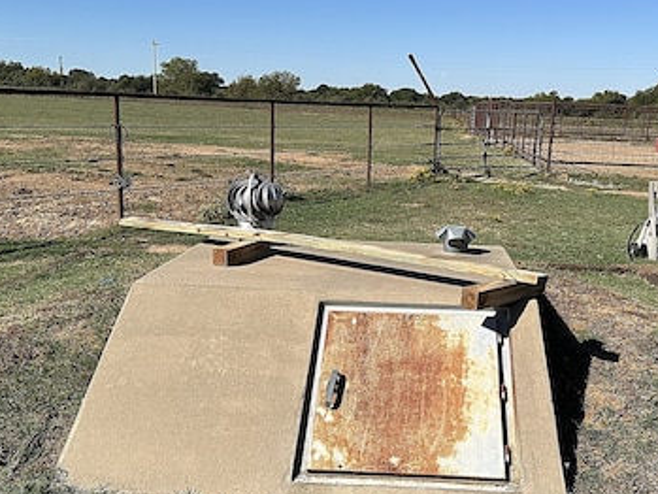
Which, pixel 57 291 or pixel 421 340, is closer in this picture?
pixel 421 340

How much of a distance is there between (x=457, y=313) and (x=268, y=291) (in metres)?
0.99

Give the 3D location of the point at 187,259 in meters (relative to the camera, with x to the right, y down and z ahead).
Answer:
(-0.87, 0.08, 4.96)

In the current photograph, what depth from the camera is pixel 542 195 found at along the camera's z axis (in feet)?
50.8

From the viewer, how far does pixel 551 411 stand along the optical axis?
3705 mm

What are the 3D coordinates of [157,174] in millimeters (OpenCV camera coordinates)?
(-3629, -1525, 17274)

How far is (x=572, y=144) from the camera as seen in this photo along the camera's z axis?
3467 cm

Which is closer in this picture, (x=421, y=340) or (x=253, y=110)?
(x=421, y=340)

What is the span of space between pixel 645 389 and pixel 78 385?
3313mm

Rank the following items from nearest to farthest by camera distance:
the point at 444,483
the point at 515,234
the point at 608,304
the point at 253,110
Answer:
1. the point at 444,483
2. the point at 608,304
3. the point at 515,234
4. the point at 253,110

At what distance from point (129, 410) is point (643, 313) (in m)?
4.19

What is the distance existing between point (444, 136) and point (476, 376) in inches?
1334

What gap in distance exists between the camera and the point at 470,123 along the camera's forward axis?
39.9 m

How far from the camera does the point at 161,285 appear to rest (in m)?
4.29

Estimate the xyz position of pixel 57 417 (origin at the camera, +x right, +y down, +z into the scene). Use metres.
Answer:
(-1.43, 0.90, 4.23)

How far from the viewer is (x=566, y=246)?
9857mm

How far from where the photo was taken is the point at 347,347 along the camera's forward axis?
3987 millimetres

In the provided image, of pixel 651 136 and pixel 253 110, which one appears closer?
pixel 651 136

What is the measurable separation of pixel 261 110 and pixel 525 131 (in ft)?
71.6

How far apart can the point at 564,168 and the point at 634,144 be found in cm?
1688

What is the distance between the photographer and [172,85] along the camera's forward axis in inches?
2993

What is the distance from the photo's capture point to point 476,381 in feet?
12.6

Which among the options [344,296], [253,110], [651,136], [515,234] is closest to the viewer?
[344,296]
